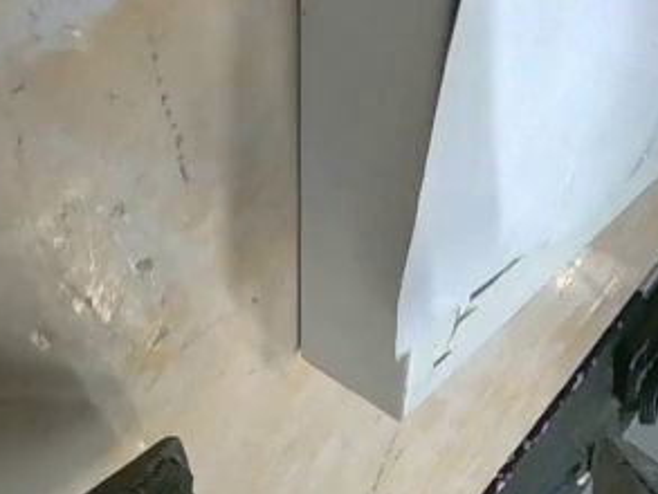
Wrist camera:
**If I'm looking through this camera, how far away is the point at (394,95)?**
0.138 m.

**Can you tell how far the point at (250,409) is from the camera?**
0.184 m.

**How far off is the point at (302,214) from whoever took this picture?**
0.166 m.

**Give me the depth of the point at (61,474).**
0.146 m.

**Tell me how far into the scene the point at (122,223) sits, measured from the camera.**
0.134 m.

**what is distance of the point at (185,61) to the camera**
0.130 m.

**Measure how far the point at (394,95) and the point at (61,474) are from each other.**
0.075 m.

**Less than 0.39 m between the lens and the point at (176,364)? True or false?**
True.

